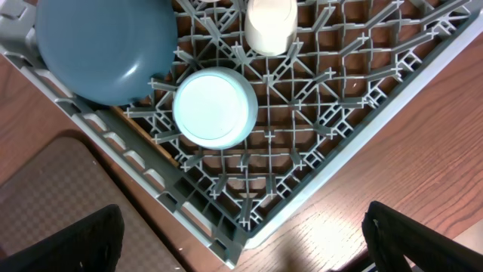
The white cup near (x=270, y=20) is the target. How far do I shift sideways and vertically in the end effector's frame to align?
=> 3.4 cm to the right, 7.5 cm up
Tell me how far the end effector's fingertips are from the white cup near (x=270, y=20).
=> approx. 25.3 cm
